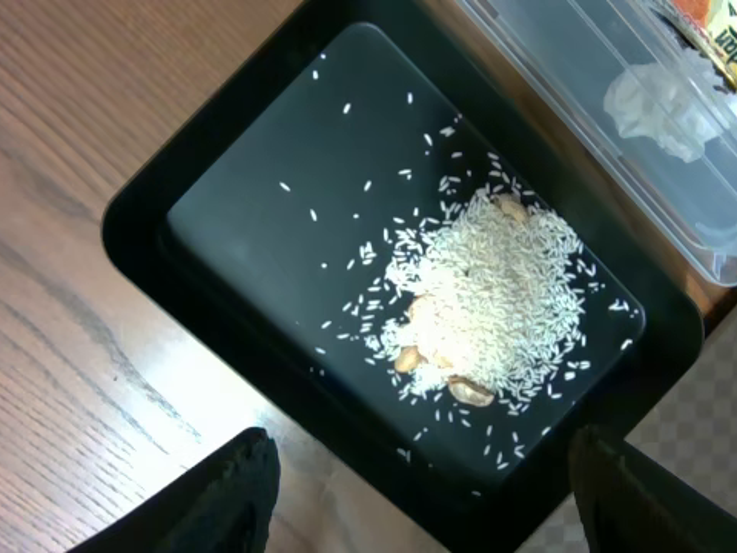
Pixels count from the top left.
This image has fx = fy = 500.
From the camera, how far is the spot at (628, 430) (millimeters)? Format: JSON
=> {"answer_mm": 264}
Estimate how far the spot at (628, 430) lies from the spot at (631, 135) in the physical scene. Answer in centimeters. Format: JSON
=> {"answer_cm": 16.3}
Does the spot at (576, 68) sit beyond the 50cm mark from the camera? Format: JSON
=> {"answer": false}
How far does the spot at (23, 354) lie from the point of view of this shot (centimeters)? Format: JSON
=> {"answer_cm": 28.8}
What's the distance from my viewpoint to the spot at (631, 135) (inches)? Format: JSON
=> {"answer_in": 10.1}
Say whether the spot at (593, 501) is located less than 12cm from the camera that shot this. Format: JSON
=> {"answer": true}
